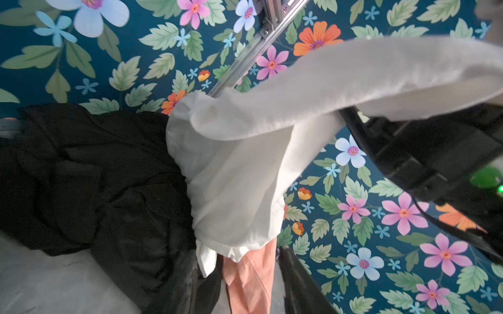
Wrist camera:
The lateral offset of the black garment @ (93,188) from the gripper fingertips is 17.4 cm to the left.
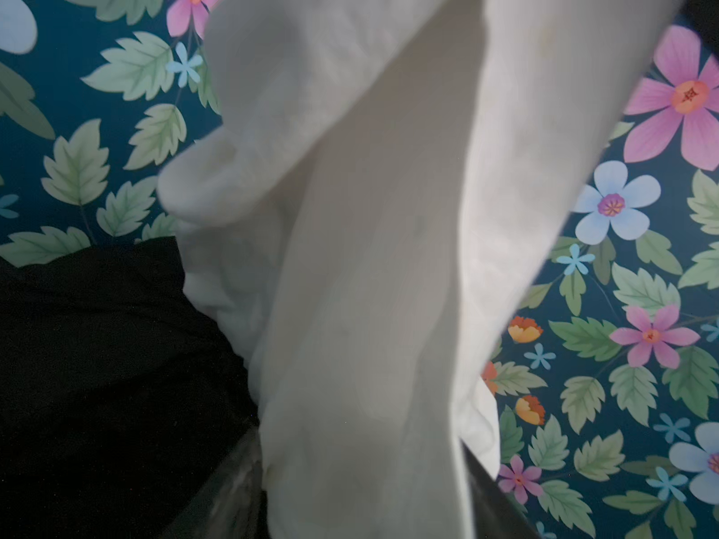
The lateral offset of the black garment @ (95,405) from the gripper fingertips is 14.5 cm to the left.
